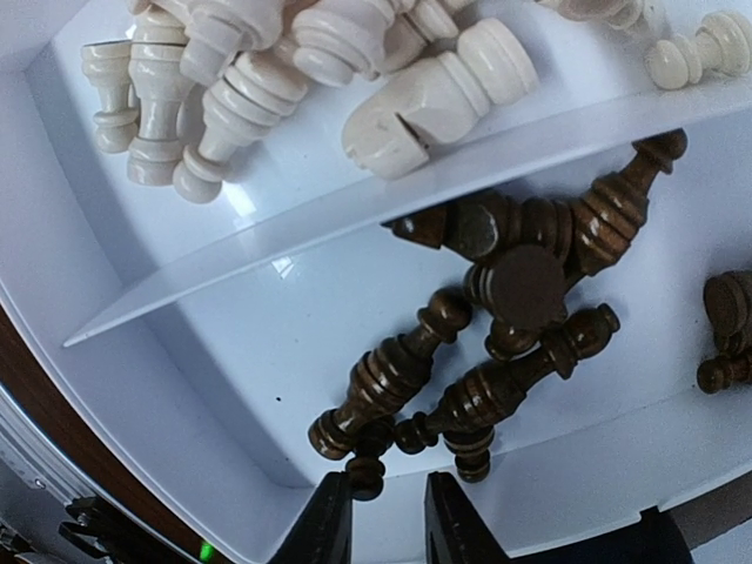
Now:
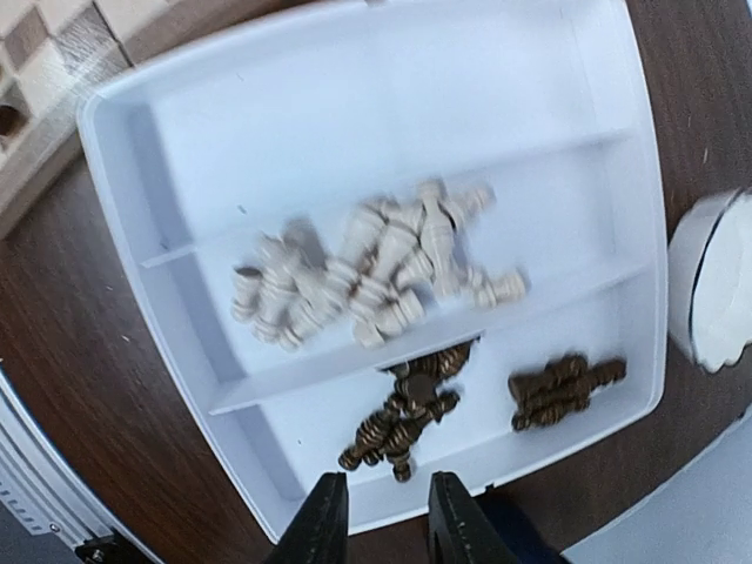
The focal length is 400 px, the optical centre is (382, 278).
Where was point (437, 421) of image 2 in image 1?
[565, 373]
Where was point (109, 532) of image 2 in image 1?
[91, 494]
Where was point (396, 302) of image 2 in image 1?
[451, 47]
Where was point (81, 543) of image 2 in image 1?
[70, 502]
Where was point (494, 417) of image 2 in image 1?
[668, 361]
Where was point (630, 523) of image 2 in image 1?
out of view
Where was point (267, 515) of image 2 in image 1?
[220, 523]
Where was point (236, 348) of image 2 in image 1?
[133, 212]
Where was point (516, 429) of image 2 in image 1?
[705, 388]
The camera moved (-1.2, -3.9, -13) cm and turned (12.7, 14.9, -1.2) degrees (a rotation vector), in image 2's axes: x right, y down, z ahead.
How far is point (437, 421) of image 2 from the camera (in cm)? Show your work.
Same point in image 1: (565, 373)
Lens distortion: too large to triangulate
Depth ~ 22.2 cm
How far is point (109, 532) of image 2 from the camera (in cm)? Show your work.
Same point in image 1: (91, 494)
Lens distortion: too large to triangulate
Depth ~ 23.1 cm
